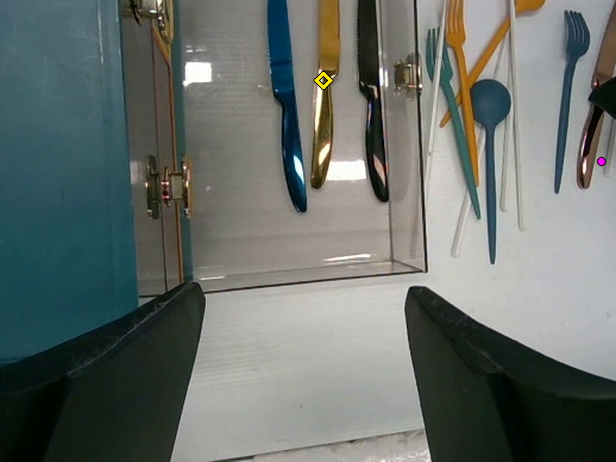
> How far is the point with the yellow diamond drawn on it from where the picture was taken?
41.2 cm.
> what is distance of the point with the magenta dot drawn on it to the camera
46.2 cm.
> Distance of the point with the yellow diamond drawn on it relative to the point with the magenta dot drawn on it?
29.5 cm.
